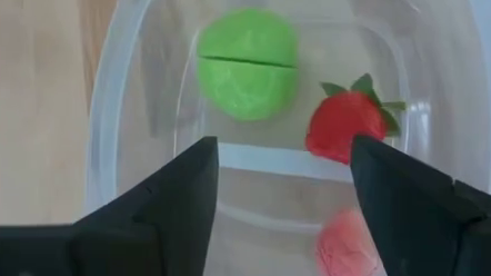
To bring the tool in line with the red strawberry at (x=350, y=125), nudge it right.
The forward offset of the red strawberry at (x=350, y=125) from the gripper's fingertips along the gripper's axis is 36 millimeters.
